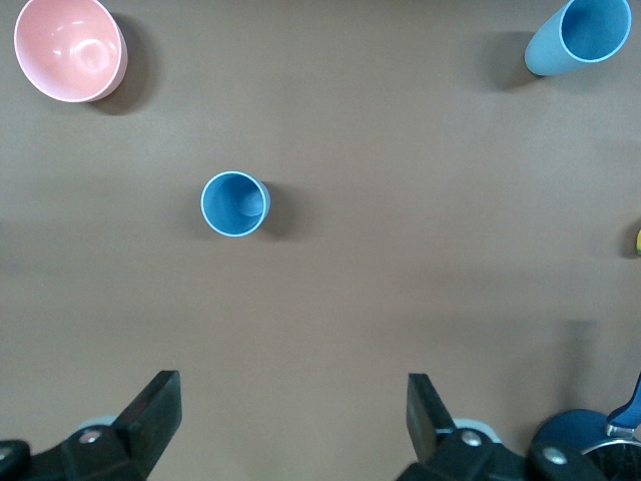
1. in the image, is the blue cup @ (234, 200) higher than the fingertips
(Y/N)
Y.
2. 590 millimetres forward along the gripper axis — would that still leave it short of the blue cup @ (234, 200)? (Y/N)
N
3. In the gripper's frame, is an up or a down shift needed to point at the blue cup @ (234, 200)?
Go up.
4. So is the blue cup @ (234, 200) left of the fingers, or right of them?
Easy: left.
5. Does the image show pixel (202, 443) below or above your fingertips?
In the image, pixel (202, 443) is below the fingertips.
